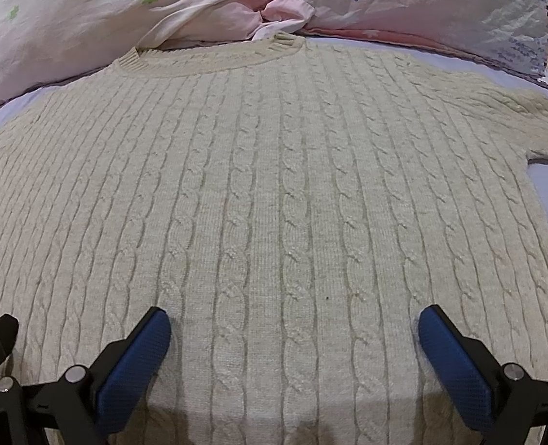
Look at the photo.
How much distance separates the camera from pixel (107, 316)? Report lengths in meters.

0.11 m.

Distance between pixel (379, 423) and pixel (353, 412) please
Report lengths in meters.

0.01 m.

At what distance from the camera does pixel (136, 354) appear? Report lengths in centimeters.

8 cm.

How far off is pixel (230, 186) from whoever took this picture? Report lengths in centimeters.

15 cm.

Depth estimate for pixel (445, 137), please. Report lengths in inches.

7 in.

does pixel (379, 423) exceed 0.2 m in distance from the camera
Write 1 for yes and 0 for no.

0

